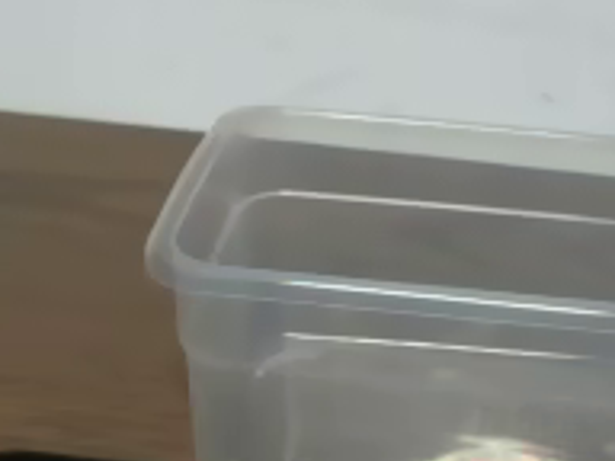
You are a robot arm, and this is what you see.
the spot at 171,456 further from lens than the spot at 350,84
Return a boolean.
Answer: false
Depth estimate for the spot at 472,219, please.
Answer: 402 mm
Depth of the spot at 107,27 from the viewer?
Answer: 621 mm
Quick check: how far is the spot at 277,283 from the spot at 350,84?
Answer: 336 mm
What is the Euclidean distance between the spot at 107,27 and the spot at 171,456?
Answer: 322 mm
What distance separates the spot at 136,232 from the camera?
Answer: 523 mm
